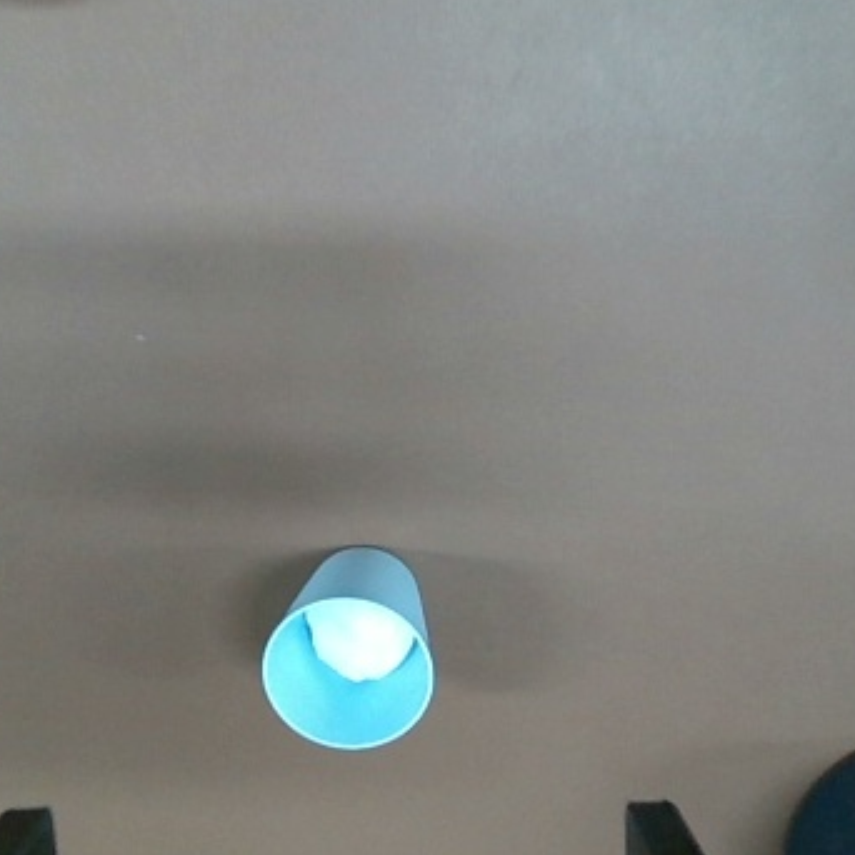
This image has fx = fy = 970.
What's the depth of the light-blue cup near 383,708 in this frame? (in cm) 46.3 cm
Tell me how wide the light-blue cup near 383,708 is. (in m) 0.081 m
